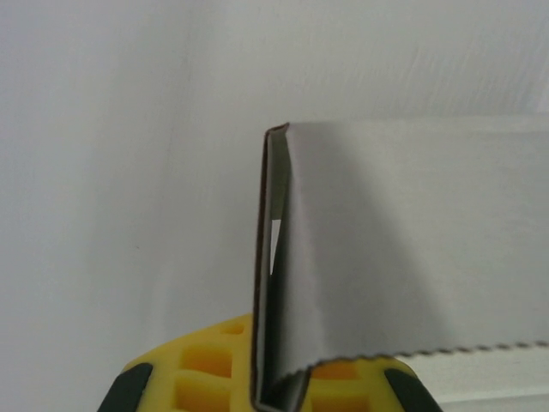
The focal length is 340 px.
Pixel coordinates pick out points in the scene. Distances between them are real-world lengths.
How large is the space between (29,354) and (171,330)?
7.74 inches

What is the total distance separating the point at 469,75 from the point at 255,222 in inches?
6.05

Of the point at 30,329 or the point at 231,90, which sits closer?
the point at 231,90

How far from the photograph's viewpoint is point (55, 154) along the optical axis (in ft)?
0.949

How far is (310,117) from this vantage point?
210 millimetres

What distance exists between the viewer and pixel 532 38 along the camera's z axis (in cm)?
16.6

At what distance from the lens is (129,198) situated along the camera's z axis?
270 millimetres

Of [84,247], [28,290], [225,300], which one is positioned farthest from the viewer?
[28,290]

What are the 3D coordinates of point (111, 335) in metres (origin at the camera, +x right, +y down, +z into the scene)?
(-0.147, 0.118, 0.306)

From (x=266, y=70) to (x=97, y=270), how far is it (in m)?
0.225

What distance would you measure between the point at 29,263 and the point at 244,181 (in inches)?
9.85

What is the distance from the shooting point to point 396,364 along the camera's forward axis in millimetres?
64

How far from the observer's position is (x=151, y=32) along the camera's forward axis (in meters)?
0.237

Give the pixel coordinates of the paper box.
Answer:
[385,257]

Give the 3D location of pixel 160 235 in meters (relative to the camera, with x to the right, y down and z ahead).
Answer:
(-0.088, 0.023, 0.266)

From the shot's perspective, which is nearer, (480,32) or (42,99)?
(480,32)

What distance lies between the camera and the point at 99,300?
0.304 metres

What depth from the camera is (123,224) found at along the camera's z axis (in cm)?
27.7
